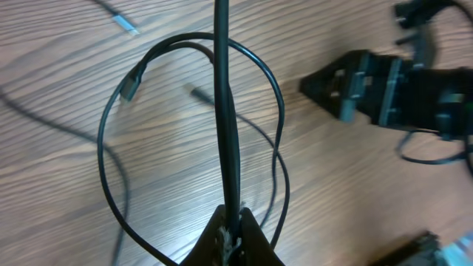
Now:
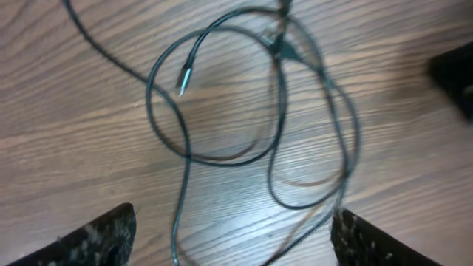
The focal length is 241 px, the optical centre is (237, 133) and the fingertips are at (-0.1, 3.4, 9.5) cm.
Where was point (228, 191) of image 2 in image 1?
[149, 225]
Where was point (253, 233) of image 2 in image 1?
[177, 260]
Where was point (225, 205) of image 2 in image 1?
[148, 238]
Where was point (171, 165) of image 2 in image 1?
[87, 212]
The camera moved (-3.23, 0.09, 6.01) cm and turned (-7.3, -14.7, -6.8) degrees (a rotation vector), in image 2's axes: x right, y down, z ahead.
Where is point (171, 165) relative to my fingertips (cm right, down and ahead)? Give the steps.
Match in image 1: (87, 212)
Lens distortion: small, but the point shifts too little to triangulate reliably
Depth by eye ~ 27.6 cm
Right of the camera = (x - centre x) * depth / focal length = (171 - 237) * 27.6 / 241 = -7.6 cm
Down from the camera = (y - centre y) * depth / focal length = (165 - 133) * 27.6 / 241 = 3.7 cm
From the fingertips = (right, down, depth) - fingertips = (-7.6, 3.7, 27.6) - (-0.1, 3.4, 9.5) = (-7.5, 0.3, 18.1) cm
Would closing now pinch that exact spot? no
